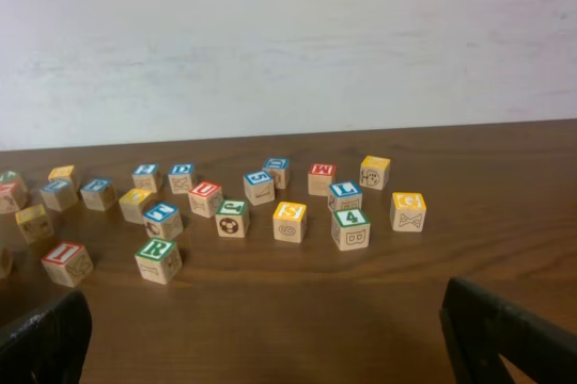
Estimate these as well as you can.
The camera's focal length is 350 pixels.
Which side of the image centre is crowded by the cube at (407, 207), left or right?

right

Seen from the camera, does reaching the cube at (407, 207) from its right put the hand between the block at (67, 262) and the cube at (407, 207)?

no

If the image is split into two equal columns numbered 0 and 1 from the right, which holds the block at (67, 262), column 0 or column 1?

column 1

